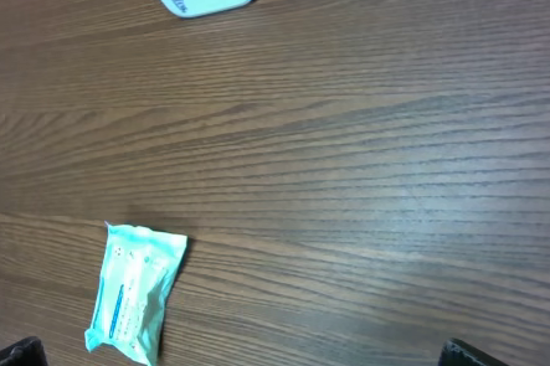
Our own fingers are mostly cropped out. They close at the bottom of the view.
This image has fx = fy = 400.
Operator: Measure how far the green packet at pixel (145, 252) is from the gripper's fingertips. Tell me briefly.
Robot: It measures 28.7 centimetres.
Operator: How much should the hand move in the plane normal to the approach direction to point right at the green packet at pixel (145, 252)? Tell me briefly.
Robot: You'd move 8.7 centimetres left and 11.5 centimetres down.
